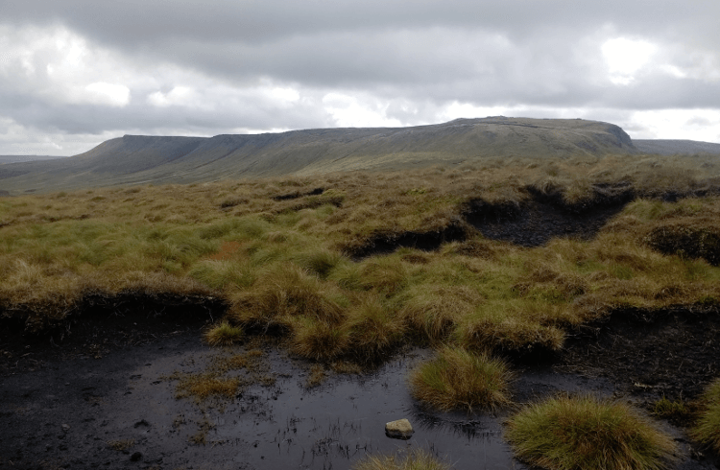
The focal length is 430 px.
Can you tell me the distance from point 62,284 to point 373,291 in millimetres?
8313

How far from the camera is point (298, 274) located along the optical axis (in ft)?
41.6

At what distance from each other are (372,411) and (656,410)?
15.9ft

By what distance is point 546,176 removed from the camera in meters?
24.6

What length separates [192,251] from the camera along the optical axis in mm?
16922

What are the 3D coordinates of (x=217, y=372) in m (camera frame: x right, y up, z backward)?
(-3.04, -2.94, -9.08)

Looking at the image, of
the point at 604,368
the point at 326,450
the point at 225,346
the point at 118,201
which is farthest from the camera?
the point at 118,201

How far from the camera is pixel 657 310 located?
1000 cm

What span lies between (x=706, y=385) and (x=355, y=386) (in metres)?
6.43

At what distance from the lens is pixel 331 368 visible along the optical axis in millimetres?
9312

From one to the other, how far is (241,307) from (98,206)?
25331 mm

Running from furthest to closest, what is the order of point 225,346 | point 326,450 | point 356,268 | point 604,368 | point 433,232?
point 433,232, point 356,268, point 225,346, point 604,368, point 326,450

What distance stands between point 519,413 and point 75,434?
7.47 metres

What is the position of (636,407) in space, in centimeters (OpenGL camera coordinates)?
(478, -298, -738)

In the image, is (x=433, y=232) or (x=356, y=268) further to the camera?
(x=433, y=232)

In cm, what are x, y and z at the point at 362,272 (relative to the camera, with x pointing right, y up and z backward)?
(8, -125, -1399)

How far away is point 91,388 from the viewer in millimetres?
8453

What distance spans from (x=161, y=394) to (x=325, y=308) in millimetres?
4364

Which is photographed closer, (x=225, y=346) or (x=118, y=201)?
(x=225, y=346)

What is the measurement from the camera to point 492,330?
947cm

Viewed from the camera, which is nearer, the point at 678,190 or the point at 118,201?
the point at 678,190

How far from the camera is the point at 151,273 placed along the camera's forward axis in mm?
12805

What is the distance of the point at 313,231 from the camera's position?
64.7 feet
